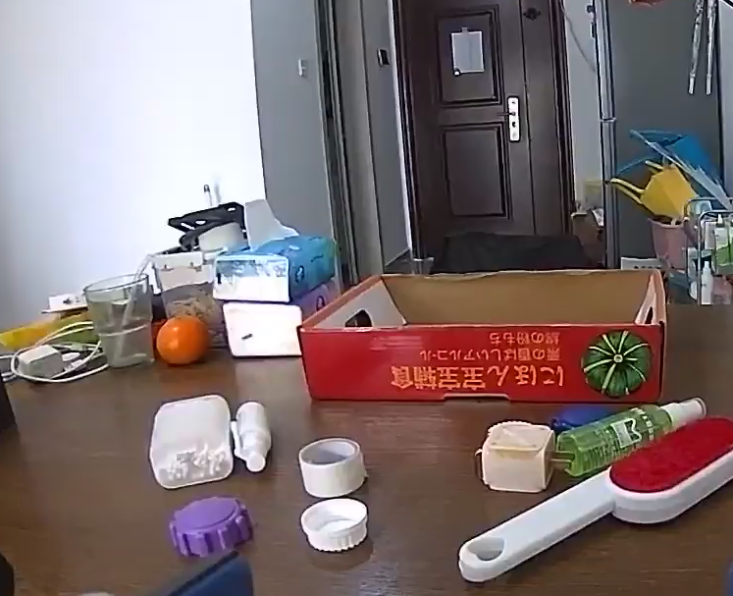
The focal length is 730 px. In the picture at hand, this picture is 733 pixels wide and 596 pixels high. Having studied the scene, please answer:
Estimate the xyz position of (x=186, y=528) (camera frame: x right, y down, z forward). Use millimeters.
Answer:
(-118, 142, 439)

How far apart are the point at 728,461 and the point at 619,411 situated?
0.13 meters

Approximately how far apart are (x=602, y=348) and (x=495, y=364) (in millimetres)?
92

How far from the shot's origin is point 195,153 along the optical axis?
3.14 meters

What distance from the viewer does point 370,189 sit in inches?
172.95

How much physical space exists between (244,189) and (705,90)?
6.723 feet

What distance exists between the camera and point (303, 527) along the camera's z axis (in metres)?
0.43

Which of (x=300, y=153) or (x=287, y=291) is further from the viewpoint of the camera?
(x=300, y=153)

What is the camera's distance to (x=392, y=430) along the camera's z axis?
588 mm

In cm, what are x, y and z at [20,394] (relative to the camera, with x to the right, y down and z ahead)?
(-43.2, 10.5, 82.7)

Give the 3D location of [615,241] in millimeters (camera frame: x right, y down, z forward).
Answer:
(1126, -275, 3203)

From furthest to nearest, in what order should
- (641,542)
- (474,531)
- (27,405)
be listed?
(27,405) > (474,531) > (641,542)

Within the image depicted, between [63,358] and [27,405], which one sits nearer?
[27,405]

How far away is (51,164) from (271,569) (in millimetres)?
3442

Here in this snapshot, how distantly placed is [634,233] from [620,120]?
518 millimetres

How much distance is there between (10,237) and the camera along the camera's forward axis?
356.3cm

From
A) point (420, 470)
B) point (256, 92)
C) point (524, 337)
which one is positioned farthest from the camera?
point (256, 92)

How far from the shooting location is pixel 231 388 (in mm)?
740

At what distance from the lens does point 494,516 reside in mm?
435

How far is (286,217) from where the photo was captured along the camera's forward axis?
130.75 inches

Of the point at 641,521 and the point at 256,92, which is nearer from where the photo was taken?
the point at 641,521

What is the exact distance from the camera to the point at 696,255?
225.2 centimetres

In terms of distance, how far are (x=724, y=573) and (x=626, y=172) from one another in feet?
9.37
